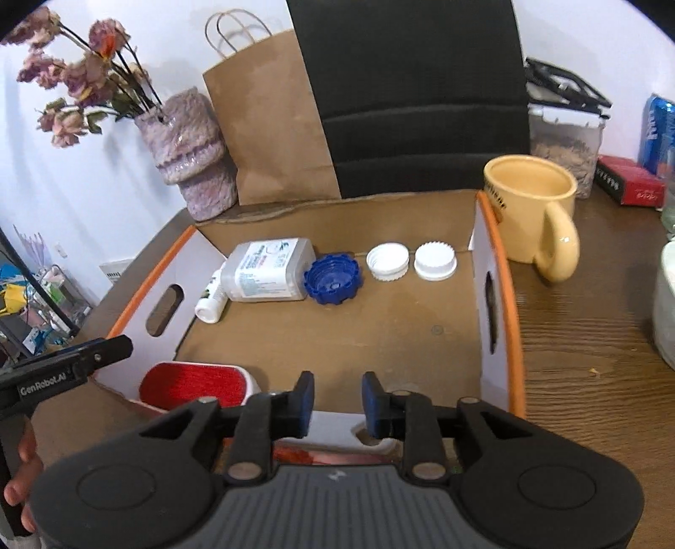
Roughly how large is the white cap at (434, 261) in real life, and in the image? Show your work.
True size: about 4.0 cm
Opposite edges: (414, 261), (457, 261)
Size in pixels = 457 - 414 = 43 px
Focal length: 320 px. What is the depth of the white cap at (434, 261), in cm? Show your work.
Depth = focal length * true size / size in pixels = 320 * 4.0 / 43 = 29.8 cm
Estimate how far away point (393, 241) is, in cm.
31.1
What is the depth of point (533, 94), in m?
0.242
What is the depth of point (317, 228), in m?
0.321
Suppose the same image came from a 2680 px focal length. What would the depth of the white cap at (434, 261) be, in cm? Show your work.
Depth = focal length * true size / size in pixels = 2680 * 4.0 / 43 = 249.3 cm
